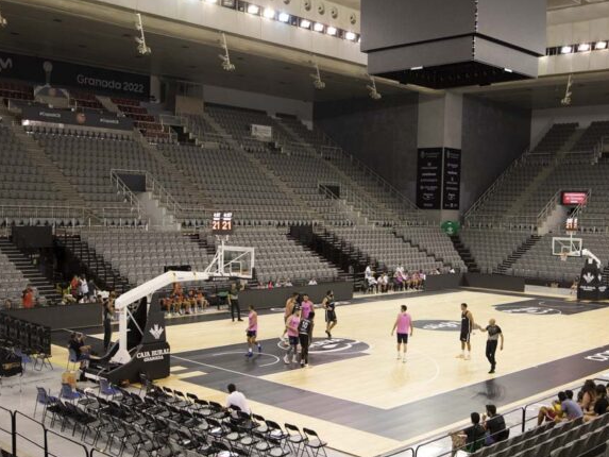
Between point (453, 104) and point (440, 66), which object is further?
point (453, 104)

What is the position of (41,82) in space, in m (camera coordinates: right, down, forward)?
(-11.60, -6.44, 32.04)

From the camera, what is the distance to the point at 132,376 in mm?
14015

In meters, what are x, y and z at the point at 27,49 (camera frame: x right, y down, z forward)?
(-11.81, -7.61, 30.97)

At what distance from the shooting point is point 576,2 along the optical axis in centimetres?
2451

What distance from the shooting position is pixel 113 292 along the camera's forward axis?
66.0 ft

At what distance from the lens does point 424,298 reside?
96.8ft

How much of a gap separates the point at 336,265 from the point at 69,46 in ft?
47.9

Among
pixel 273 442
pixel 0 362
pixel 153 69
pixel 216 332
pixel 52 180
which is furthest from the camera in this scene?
pixel 153 69

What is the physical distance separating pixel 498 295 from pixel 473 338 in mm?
11756

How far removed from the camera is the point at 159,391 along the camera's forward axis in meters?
11.9

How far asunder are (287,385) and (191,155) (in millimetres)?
21200

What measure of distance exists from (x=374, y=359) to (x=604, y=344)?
6.75m

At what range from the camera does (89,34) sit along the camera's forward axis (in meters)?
27.7

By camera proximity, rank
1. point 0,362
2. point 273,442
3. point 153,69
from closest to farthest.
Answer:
point 273,442
point 0,362
point 153,69

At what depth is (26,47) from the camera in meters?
30.6

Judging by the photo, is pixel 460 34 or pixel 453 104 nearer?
pixel 460 34

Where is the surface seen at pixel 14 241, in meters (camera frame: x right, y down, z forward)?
(-9.54, 0.46, 23.63)

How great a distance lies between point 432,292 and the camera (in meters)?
31.6

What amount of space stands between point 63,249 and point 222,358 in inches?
412

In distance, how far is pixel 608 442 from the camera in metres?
7.62

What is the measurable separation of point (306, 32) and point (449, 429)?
862 inches

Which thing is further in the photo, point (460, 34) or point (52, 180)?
point (52, 180)
